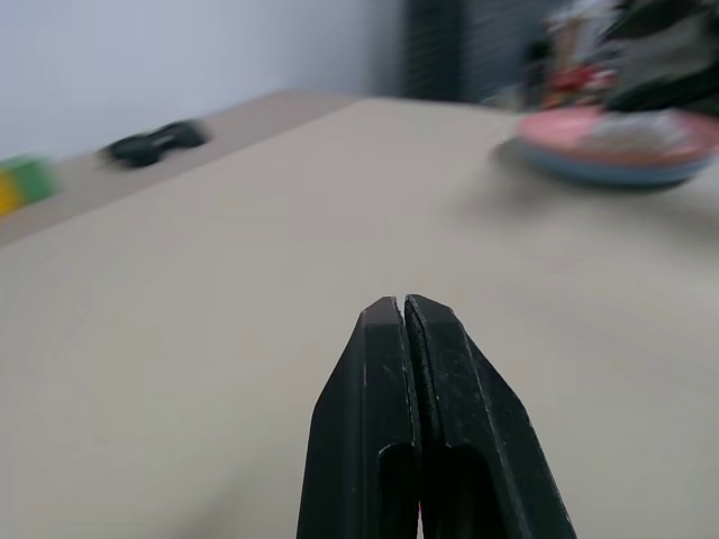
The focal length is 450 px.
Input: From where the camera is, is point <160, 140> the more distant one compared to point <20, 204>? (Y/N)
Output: Y
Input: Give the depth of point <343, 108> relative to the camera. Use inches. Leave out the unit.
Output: 28.5
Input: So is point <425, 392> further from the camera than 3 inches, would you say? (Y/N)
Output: N
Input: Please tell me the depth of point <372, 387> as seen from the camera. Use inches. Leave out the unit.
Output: 2.6
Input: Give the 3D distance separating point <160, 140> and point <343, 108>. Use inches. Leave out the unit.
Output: 11.5
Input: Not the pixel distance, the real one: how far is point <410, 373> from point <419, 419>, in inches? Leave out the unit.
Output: 0.3
